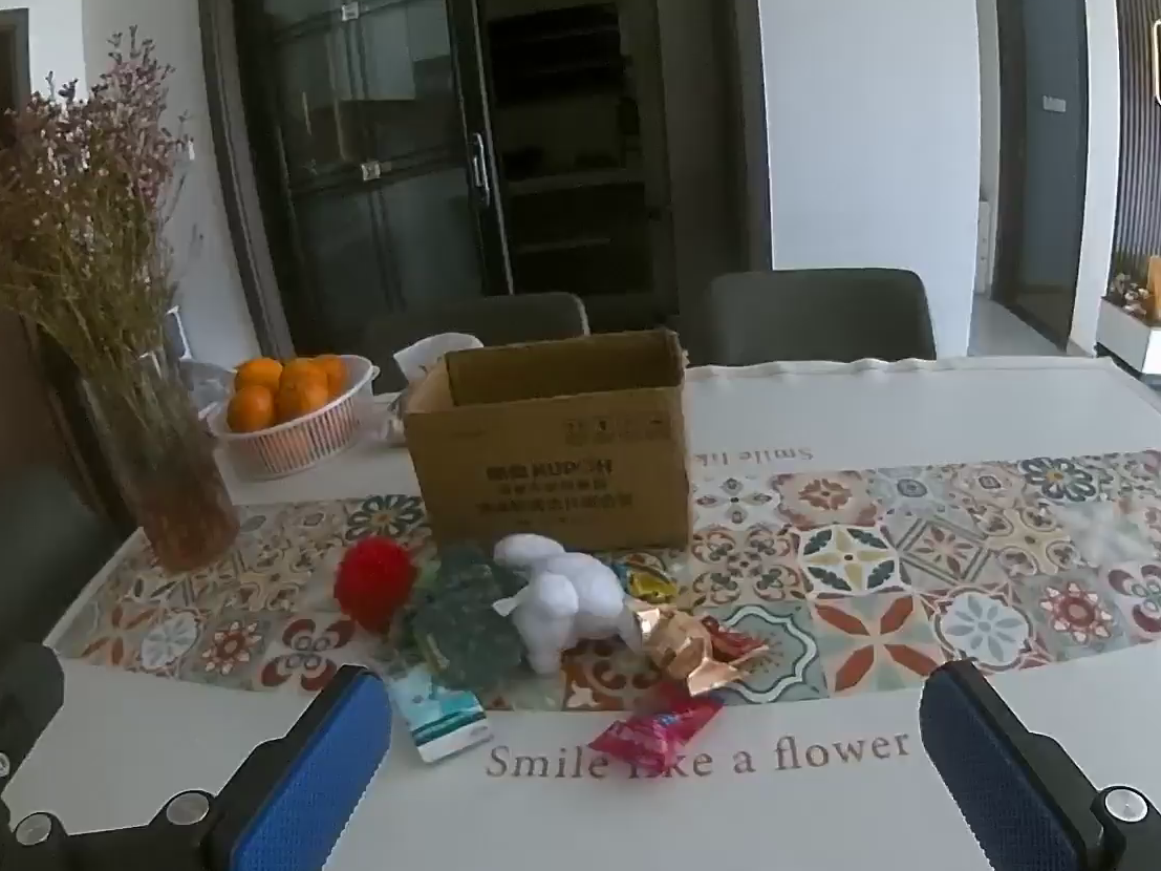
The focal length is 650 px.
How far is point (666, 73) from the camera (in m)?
1.563
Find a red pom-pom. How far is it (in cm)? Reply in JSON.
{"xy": [374, 581], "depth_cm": 46.5}
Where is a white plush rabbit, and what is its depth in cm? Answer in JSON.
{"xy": [564, 593], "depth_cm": 44.1}
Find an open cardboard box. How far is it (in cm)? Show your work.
Pixel: (554, 457)
Opposite edges: (408, 450), (686, 439)
Size in the image = √((686 - 408)² + (450 - 439)²) = 278 px
True size ≈ 22.7 cm
Distance from the camera = focal length × true size / size in the image = 650 × 22.7 / 278 = 53.1 cm
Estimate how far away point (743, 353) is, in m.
0.945
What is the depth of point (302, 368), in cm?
77.0
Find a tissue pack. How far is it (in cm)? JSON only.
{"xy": [437, 719], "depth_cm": 38.9}
